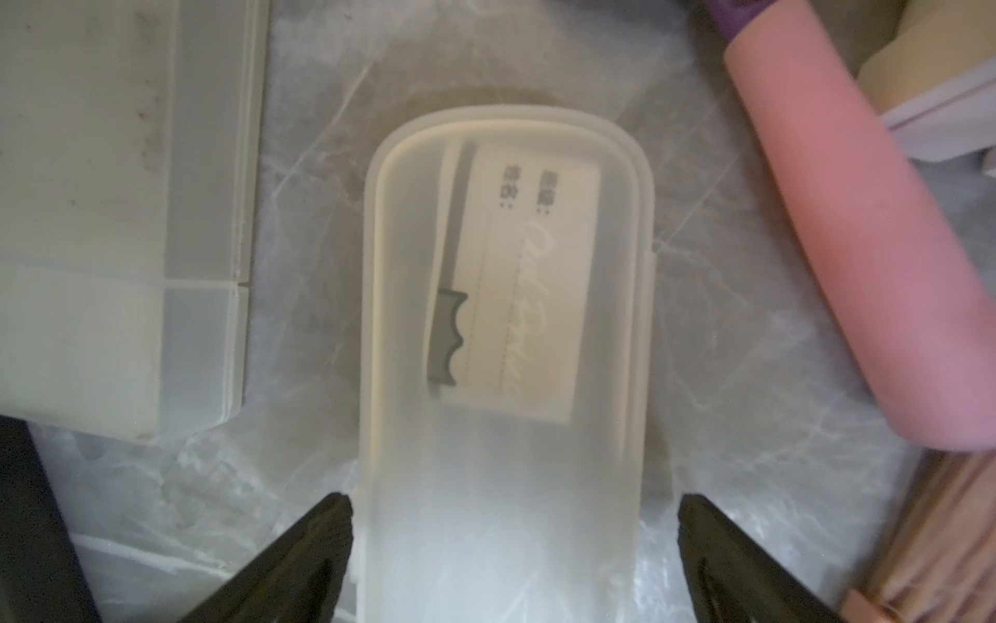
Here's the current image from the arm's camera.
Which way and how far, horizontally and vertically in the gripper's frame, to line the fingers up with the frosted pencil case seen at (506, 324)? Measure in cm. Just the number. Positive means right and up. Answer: [0.1, 3.8]
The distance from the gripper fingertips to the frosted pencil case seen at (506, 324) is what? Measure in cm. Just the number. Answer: 4.9
